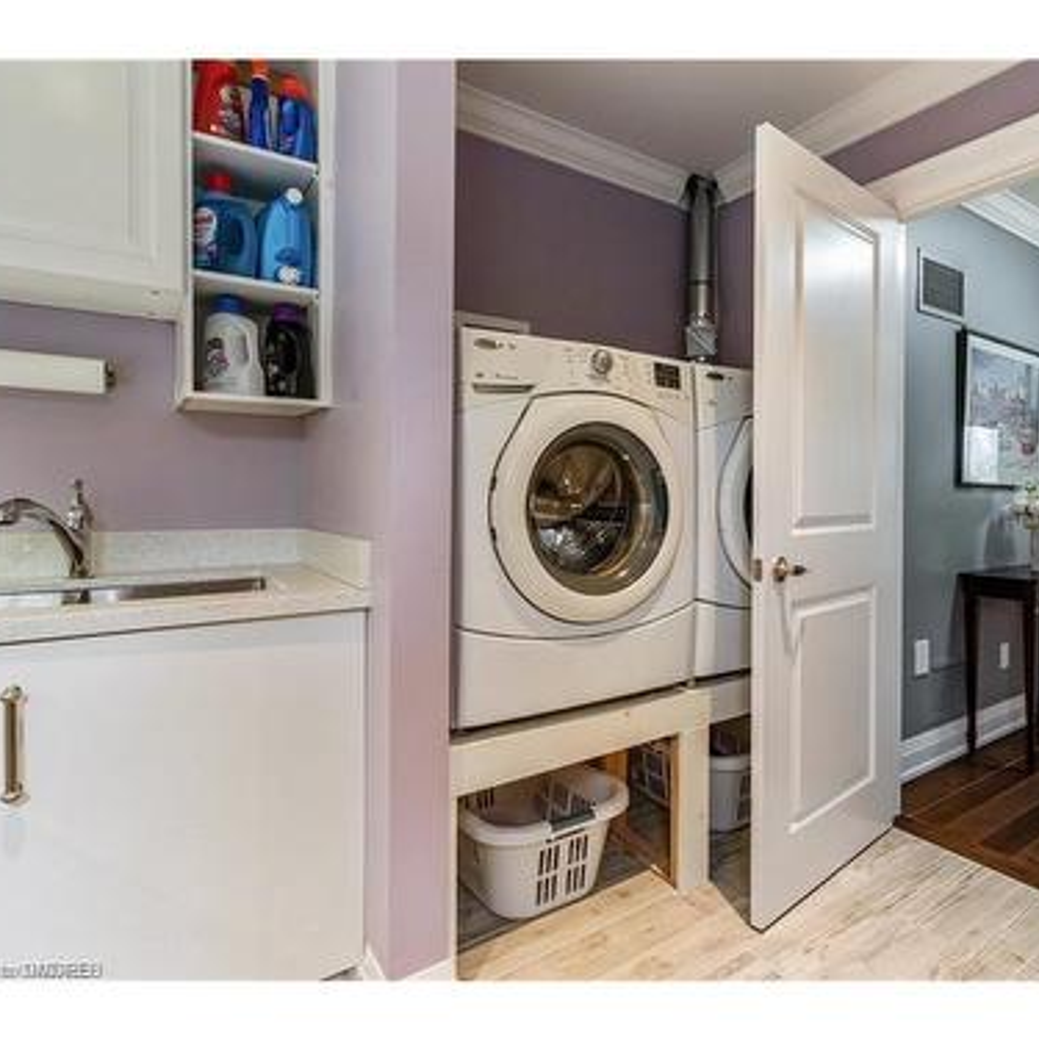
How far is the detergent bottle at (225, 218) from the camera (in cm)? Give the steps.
Edge pixels: (225, 173), (225, 274)
True size ~ 23.5 cm
Size in pixels = 274 - 173 = 101 px
Focal length ~ 660 px
Distance from the camera = focal length * true size / size in pixels = 660 * 23.5 / 101 = 153.6 cm
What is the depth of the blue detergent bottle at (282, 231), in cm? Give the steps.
Edge pixels: (290, 187), (290, 286)
True size ~ 23.2 cm
Size in pixels = 286 - 187 = 99 px
Distance from the camera = focal length * true size / size in pixels = 660 * 23.2 / 99 = 154.7 cm
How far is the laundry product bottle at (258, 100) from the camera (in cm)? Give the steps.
Edge pixels: (259, 60), (258, 147)
True size ~ 20.2 cm
Size in pixels = sqrt((259 - 258)**2 + (147 - 60)**2) = 87 px
Distance from the camera = focal length * true size / size in pixels = 660 * 20.2 / 87 = 153.2 cm
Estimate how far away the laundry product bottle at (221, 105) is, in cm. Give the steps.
Edge pixels: (218, 60), (218, 137)
True size ~ 17.1 cm
Size in pixels = 137 - 60 = 77 px
Distance from the camera = focal length * true size / size in pixels = 660 * 17.1 / 77 = 146.6 cm
